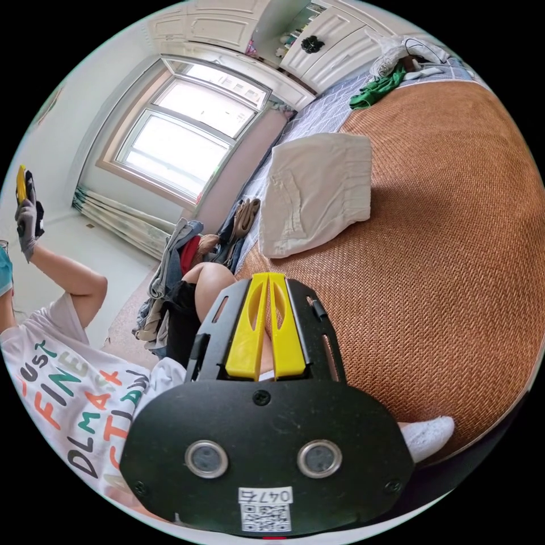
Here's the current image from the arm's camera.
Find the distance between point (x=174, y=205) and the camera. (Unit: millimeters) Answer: Point (x=174, y=205) sits about 2257 mm away.
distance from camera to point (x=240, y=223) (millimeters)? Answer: It's 995 mm away.
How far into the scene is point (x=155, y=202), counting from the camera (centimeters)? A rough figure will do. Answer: Roughly 214 cm from the viewpoint.
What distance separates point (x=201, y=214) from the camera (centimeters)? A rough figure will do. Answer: It's 239 cm away.
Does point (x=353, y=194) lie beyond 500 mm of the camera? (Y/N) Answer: N
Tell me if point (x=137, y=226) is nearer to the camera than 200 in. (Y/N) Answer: Y
